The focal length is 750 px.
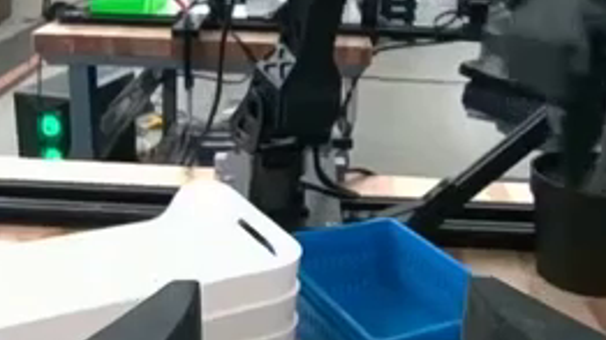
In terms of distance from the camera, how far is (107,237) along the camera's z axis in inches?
19.93

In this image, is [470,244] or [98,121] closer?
[470,244]

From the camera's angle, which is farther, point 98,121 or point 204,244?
point 98,121

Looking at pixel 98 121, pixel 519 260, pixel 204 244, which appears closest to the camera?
pixel 204 244

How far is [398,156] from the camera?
10.398 ft

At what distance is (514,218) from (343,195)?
174mm

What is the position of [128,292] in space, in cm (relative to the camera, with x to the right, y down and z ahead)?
(-11.8, 8.2, 49.7)

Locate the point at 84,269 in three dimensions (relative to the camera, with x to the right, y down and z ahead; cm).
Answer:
(-14.6, 6.6, 49.2)

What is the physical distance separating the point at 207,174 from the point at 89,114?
1117mm

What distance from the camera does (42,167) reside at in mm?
873

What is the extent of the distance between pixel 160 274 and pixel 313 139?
253 millimetres

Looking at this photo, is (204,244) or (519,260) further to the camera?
(519,260)

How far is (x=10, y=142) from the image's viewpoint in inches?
130.45

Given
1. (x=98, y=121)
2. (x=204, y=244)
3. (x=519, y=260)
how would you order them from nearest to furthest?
1. (x=204, y=244)
2. (x=519, y=260)
3. (x=98, y=121)

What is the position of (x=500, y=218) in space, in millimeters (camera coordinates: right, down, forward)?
(198, 49, 761)

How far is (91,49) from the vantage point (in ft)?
5.630

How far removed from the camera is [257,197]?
2.414ft

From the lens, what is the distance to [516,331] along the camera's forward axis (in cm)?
8.8

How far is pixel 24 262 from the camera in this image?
0.476 metres

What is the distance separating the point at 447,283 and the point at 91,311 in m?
0.289

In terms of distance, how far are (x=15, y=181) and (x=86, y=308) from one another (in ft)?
1.589

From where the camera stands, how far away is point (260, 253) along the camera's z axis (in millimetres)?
480

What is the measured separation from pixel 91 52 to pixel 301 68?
1162 mm
